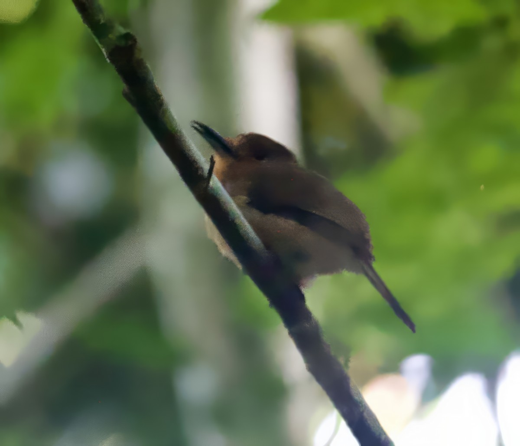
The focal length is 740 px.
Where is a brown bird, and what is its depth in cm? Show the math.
Location: (293, 211)
Endpoints: (191, 122), (414, 325)
Size in pixels = sqrt((414 - 191)^2 + (325 - 122)^2) = 302 px
Physical size: about 14.2 cm
Depth = focal length * physical size / size in pixels = 740 * 14.2 / 302 = 34.8 cm
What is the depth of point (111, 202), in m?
0.446
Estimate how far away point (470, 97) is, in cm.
44.8
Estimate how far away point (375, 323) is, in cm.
39.6
